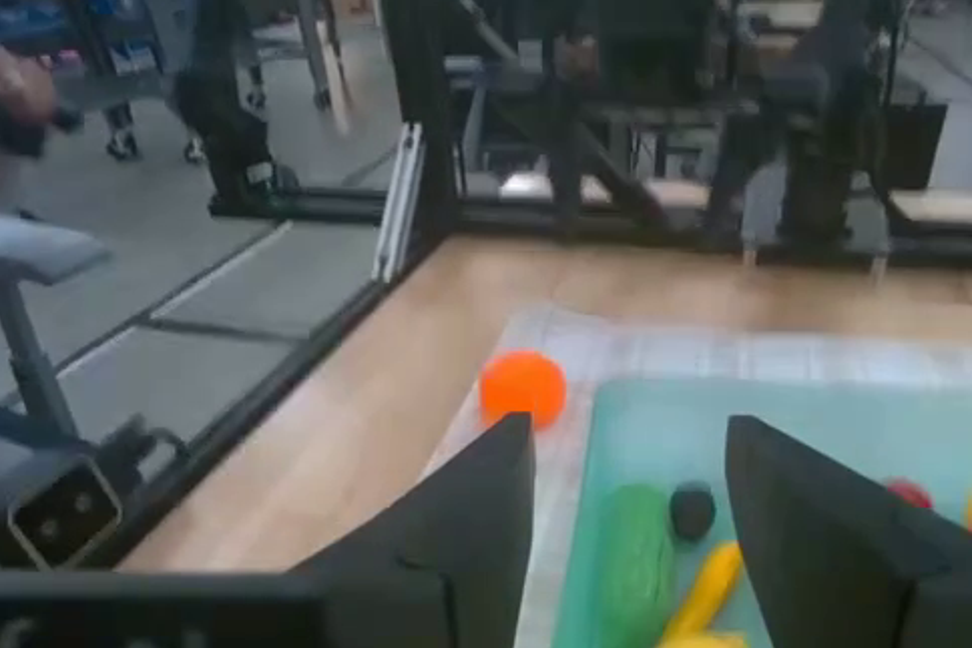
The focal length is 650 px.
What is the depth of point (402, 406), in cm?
42.8
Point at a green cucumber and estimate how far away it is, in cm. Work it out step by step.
Location: (635, 584)
Endpoints: (601, 570), (673, 570)
Size in pixels = 673 - 601 = 72 px
Actual size ≈ 3.1 cm
Depth = focal length * actual size / size in pixels = 650 * 3.1 / 72 = 28.0 cm
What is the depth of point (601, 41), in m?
0.34
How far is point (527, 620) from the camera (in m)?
0.28
